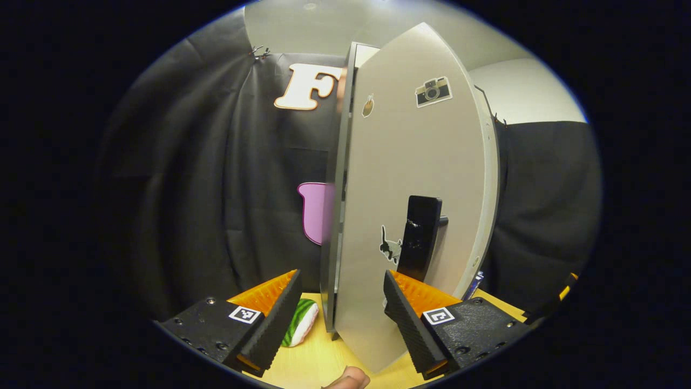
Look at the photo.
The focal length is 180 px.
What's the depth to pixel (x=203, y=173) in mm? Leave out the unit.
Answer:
401
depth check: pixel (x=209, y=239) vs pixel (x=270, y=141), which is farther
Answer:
pixel (x=270, y=141)
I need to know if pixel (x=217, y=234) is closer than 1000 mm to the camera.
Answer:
yes
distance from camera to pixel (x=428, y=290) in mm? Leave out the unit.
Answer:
88
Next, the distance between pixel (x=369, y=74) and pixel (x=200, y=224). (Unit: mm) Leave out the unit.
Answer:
631
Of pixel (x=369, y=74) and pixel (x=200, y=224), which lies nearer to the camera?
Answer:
pixel (x=369, y=74)
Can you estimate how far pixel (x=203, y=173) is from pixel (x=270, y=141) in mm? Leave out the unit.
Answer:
291
